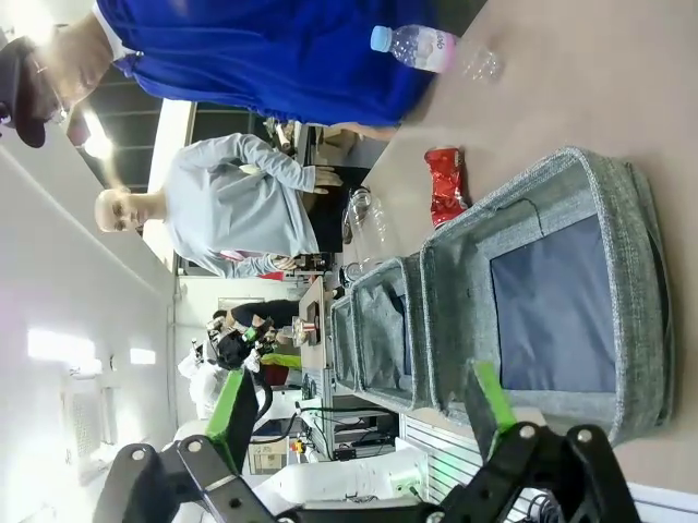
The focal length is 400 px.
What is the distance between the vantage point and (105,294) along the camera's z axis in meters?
2.984

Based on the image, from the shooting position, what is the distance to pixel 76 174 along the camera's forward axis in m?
2.411

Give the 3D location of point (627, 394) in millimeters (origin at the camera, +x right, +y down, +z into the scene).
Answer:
(173, 78, 194)

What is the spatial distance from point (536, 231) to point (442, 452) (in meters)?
0.687

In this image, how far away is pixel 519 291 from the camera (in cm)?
41.5

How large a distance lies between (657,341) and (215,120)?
19.878 ft

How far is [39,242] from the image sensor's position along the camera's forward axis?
6.372 ft

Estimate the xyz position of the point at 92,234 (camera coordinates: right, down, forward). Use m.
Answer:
(-2.095, -0.279, 2.737)

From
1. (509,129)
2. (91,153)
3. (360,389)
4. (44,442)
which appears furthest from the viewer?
(91,153)

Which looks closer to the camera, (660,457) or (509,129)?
(660,457)

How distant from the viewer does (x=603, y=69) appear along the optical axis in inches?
10.96

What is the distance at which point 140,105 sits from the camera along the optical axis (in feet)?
16.162

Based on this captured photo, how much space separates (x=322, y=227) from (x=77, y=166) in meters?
2.326

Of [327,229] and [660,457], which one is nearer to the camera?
[660,457]

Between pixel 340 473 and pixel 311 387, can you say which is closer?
pixel 340 473

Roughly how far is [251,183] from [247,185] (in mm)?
20

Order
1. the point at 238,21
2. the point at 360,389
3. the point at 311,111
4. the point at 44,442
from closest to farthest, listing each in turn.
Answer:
the point at 238,21 → the point at 311,111 → the point at 360,389 → the point at 44,442

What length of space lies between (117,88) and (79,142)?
133.6cm

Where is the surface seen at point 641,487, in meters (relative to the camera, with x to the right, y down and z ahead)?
(0.254, 0.190, 0.236)

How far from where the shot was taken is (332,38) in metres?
0.581

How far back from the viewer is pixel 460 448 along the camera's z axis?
791 millimetres

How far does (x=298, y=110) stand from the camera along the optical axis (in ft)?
2.317

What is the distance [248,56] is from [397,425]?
2304 mm
